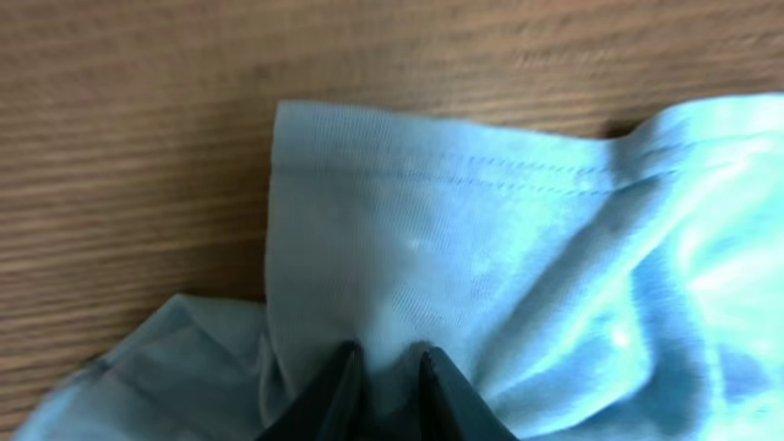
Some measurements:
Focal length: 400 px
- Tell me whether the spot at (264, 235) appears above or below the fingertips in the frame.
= above
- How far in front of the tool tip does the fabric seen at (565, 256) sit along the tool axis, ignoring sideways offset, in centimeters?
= 1.6
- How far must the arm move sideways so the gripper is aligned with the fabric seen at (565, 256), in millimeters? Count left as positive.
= -44
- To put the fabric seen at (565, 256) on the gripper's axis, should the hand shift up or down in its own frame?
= up
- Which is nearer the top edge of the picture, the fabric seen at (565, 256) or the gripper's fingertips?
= the fabric seen at (565, 256)
